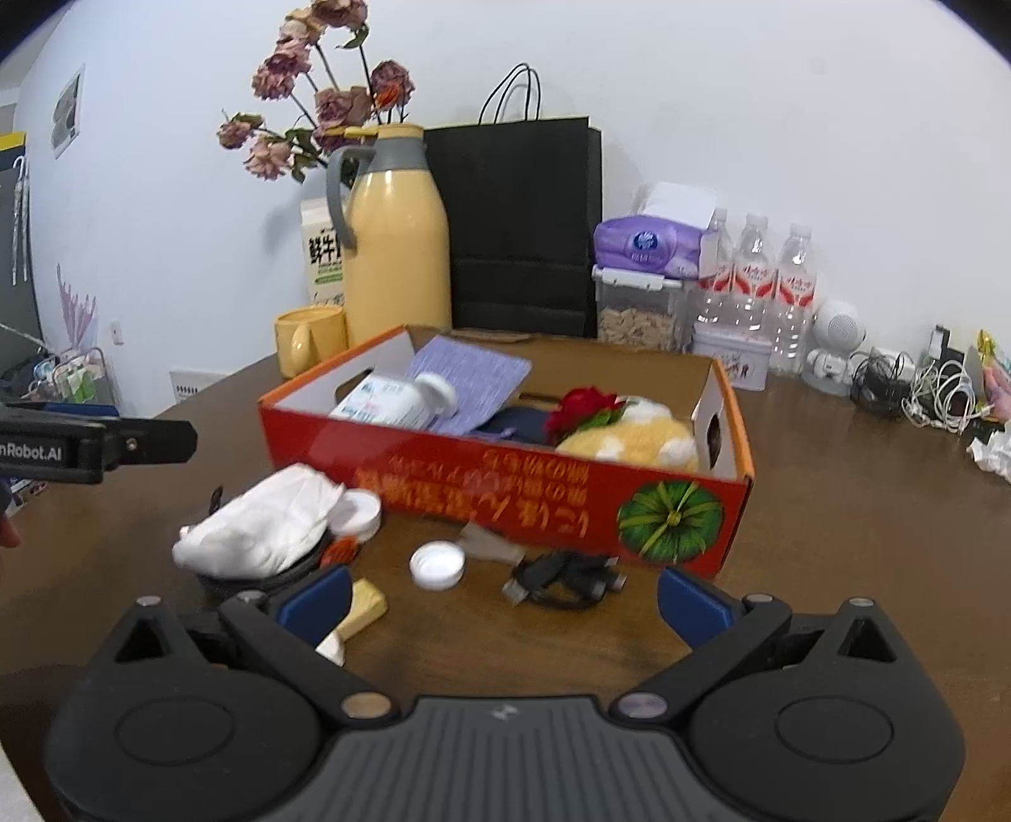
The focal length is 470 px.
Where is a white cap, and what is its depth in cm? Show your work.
Pixel: (436, 564)
Edge pixels: (409, 562), (464, 569)
Size in the image = √((464 − 409)² + (569 − 562)²) = 55 px
Physical size ≈ 3.2 cm
Distance = focal length × physical size ÷ size in the image = 470 × 3.2 ÷ 55 = 27.3 cm
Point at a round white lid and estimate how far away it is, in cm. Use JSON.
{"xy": [357, 513], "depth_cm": 28.8}
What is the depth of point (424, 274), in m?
0.529
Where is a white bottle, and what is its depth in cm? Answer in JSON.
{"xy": [395, 402], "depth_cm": 33.1}
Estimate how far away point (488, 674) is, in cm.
20.6
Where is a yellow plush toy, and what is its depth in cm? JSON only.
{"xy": [631, 437], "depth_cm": 29.8}
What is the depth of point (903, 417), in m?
0.490
